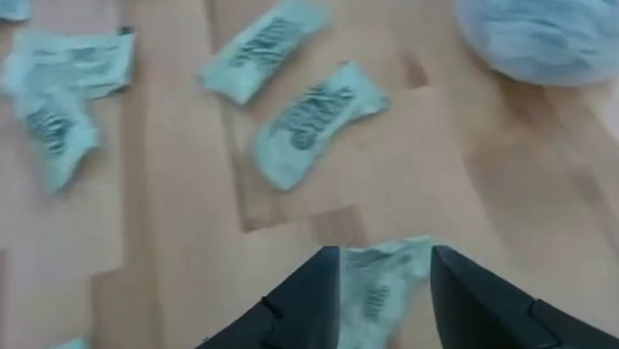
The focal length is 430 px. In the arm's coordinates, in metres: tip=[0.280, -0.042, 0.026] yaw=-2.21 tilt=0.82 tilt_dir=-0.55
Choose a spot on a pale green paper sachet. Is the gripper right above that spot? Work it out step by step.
Pale green paper sachet: pixel (53, 116)
Going straight down, the gripper lands at: (397, 299)
Gap right in the picture ≈ -0.139 m
Gap up in the picture ≈ 0.076 m
Picture right, in the arm's axes = (cos(yaw), sin(yaw)) = (cos(-2.21), sin(-2.21)) = (-0.597, -0.803)
Picture up, in the arm's axes = (-sin(yaw), cos(yaw)) = (0.803, -0.597)
Move = gap right · picture right + gap up · picture up = -0.139 · (-0.597, -0.803) + 0.076 · (0.803, -0.597) = (0.144, 0.066) m
Target = tip + move = (0.280, -0.042) + (0.144, 0.066) = (0.424, 0.024) m
Distance to move = √(0.144² + 0.066²) = 0.158 m
Lined up (within 0.02 m)? 0.158 ≥ 0.02, so no
